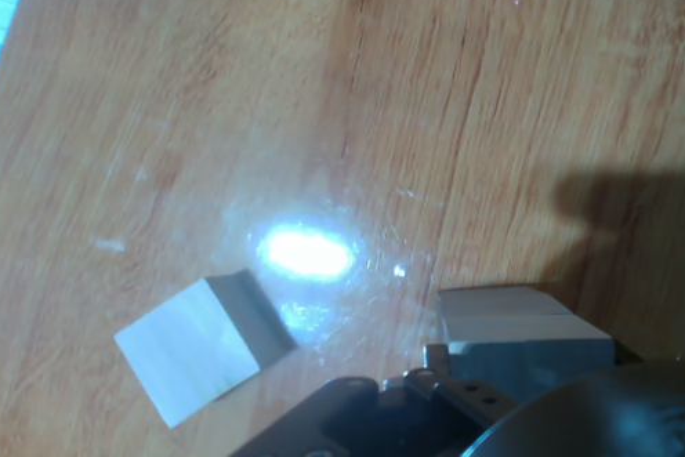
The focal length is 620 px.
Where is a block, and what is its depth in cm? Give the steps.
Position in the image: (206, 340)
Endpoints: (141, 382), (267, 301)
Size in pixels = sqrt((267 - 141)^2 + (382 - 301)^2) = 150 px
True size: about 7.4 cm
Distance from the camera = focal length * true size / size in pixels = 620 * 7.4 / 150 = 30.6 cm
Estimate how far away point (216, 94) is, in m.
0.34
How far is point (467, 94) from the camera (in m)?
0.34
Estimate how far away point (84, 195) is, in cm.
33.8
